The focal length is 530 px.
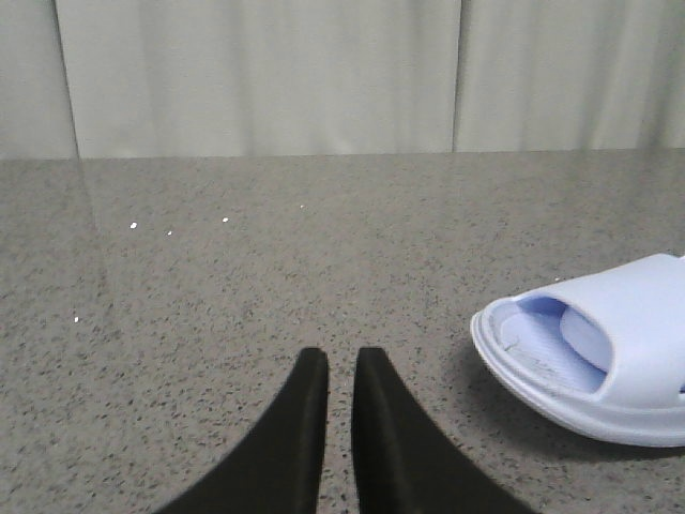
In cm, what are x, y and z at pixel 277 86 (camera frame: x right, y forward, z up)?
(-7.5, 60.5, 17.1)

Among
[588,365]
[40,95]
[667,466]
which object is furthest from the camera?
[40,95]

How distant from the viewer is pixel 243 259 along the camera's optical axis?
38.6 cm

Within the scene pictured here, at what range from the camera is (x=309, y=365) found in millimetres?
101

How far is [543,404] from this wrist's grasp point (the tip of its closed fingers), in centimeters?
13.5

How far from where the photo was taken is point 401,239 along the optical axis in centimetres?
42.9

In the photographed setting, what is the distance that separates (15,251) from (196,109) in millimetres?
259

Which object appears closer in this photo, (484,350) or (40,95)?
(484,350)

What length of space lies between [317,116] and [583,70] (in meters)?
0.340

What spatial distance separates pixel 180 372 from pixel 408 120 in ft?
1.494

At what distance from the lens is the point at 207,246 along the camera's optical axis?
40.2 centimetres

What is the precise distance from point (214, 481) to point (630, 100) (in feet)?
2.468

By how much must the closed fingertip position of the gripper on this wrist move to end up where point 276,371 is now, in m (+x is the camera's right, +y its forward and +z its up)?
(-0.034, 0.160, -0.038)

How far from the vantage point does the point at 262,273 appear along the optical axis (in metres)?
0.368

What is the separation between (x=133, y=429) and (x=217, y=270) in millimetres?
147

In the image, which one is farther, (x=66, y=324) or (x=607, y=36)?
(x=607, y=36)

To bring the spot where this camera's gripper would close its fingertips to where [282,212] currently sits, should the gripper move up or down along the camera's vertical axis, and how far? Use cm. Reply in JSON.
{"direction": "up", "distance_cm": 5.4}

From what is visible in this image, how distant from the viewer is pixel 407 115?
640 mm

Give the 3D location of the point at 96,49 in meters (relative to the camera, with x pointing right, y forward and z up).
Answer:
(-0.246, 0.533, 0.186)

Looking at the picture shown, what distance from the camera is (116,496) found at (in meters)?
0.207

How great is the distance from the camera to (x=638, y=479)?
0.730 ft

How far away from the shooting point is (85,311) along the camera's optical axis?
321 millimetres

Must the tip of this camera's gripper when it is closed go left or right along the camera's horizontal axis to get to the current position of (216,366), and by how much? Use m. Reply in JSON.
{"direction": "left", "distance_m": 0.066}

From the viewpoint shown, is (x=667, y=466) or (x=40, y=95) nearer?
(x=667, y=466)

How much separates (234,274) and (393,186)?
8.97 inches

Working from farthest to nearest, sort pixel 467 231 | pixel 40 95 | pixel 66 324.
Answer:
1. pixel 40 95
2. pixel 467 231
3. pixel 66 324

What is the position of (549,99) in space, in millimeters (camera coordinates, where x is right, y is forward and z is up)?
(262, 675, 174)
